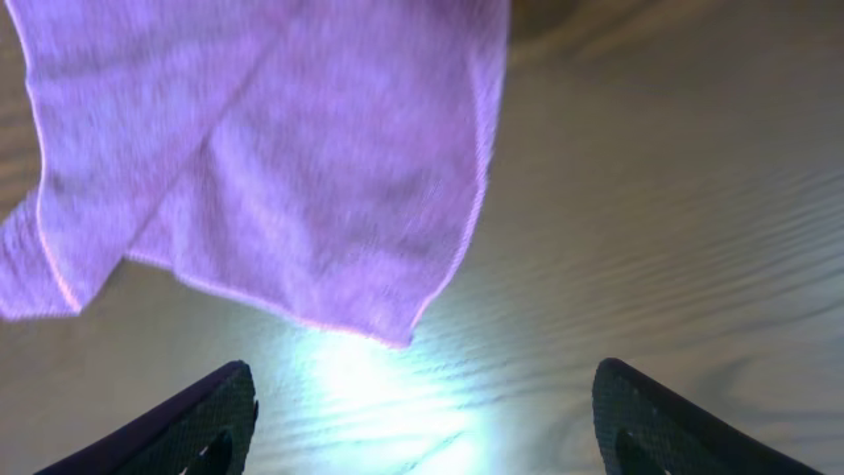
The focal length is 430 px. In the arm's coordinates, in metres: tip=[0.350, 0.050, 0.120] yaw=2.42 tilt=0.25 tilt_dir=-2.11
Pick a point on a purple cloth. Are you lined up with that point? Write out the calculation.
Purple cloth: pixel (268, 127)
Going straight down, the gripper lands at: (430, 256)
Offset right in the picture ≈ -0.082 m
Offset up in the picture ≈ 0.065 m
Picture right, in the arm's axes = (cos(yaw), sin(yaw)) = (cos(2.42), sin(2.42)) = (-0.751, 0.661)
Picture up, in the arm's axes = (-sin(yaw), cos(yaw)) = (-0.661, -0.751)
Move = offset right × picture right + offset up × picture up = -0.082 × (-0.751, 0.661) + 0.065 × (-0.661, -0.751) = (0.019, -0.103) m
New position = tip + move = (0.350, 0.050) + (0.019, -0.103) = (0.369, -0.053) m
Distance to move = √(0.019² + (-0.103)²) = 0.105 m
Lined up (within 0.02 m)? 0.105 ≥ 0.02, so no
